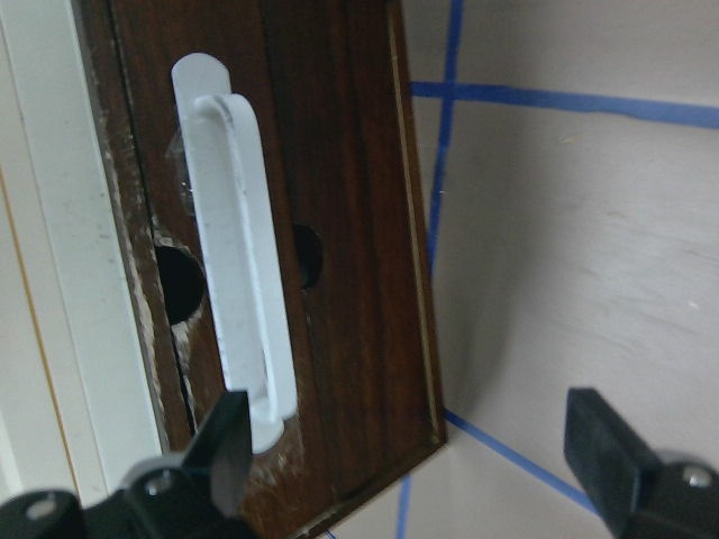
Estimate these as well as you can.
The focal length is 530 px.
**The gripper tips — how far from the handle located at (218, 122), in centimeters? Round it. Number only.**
17

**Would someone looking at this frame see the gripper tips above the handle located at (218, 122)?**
no

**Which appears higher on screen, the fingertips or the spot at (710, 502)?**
the fingertips

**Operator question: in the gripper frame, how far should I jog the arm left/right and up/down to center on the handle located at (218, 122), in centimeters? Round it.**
9 left; 9 up

